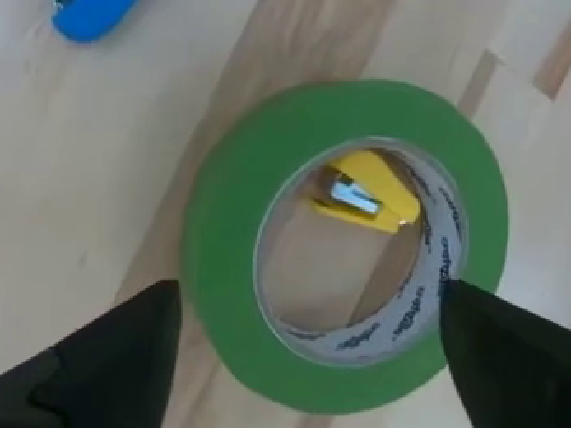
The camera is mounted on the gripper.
Query: How far is the flat green tape roll @ 348,242 from the end of the gripper fingers? Report lengths in inches.
Result: Roughly 3.9 in.
